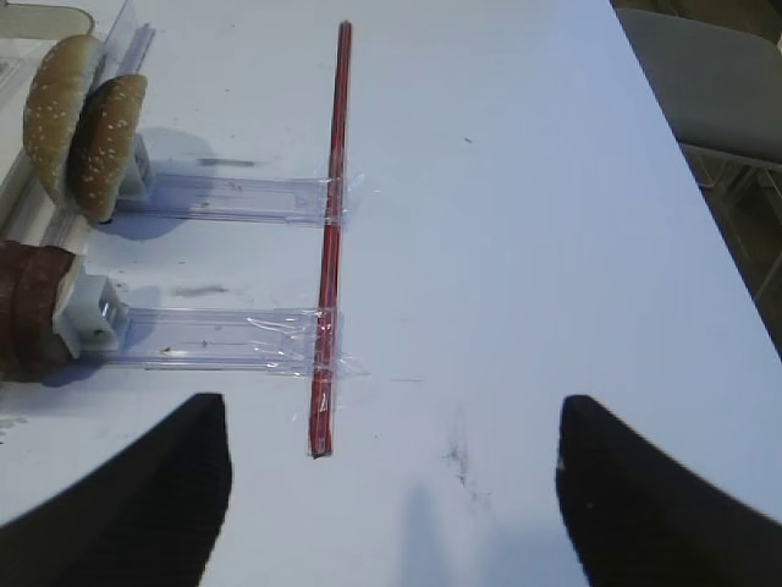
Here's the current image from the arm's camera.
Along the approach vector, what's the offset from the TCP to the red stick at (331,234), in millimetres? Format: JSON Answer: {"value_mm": 247}
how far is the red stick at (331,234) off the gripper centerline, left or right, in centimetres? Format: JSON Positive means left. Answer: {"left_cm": 3.6}
